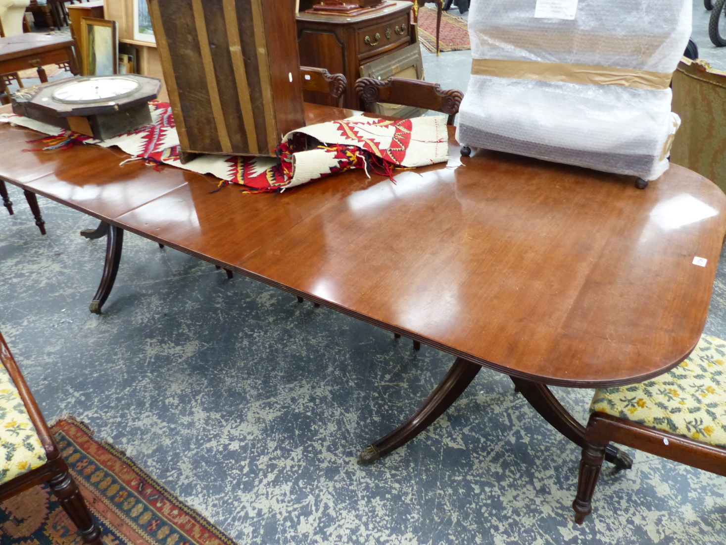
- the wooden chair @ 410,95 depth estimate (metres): 2.68
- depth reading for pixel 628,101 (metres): 1.98
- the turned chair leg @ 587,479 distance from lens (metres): 1.99
